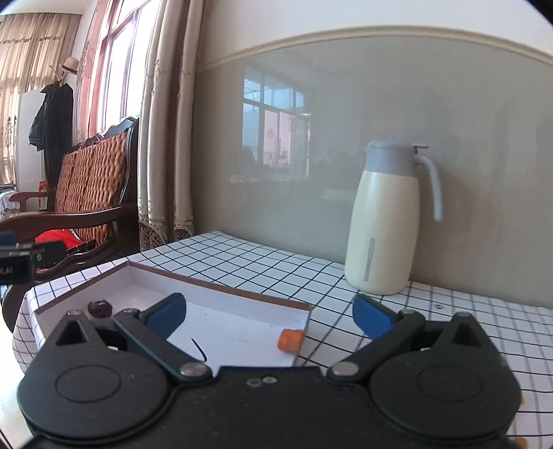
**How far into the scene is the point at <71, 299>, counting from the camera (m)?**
0.297

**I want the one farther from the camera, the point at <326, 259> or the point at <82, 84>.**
point at <82, 84>

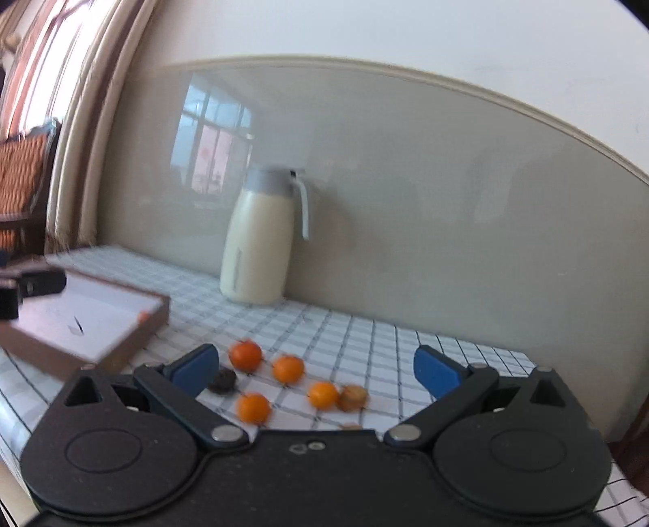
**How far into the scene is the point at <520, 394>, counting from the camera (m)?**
0.066

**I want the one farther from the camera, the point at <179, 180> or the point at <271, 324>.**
point at <179, 180>

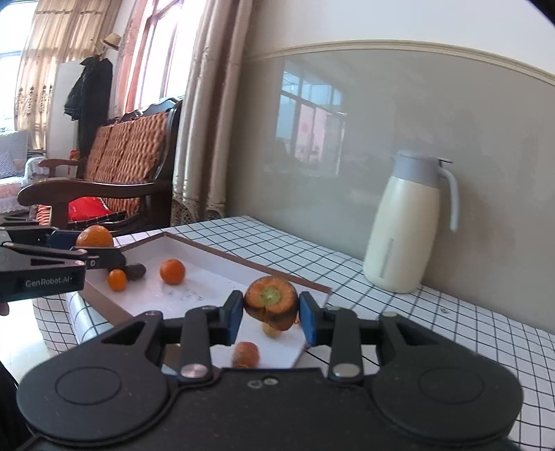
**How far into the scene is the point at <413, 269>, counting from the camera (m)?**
0.450

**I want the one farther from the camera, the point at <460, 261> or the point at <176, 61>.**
point at <176, 61>

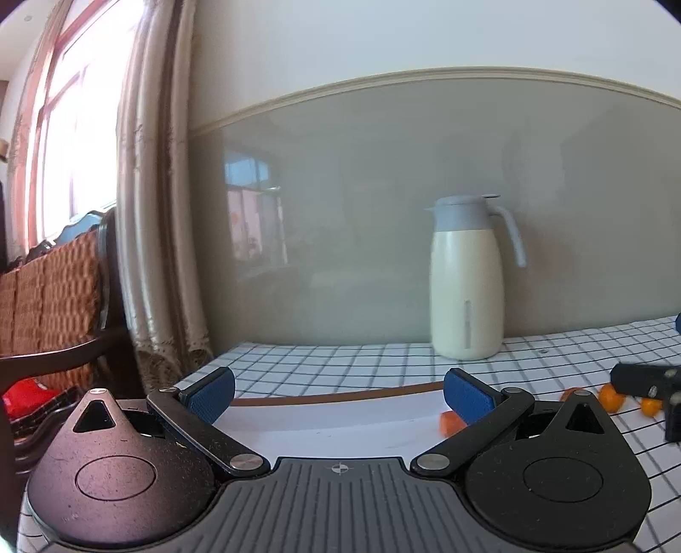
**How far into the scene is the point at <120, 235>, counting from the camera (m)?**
0.627

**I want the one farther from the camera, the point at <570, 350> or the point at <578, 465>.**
point at <570, 350>

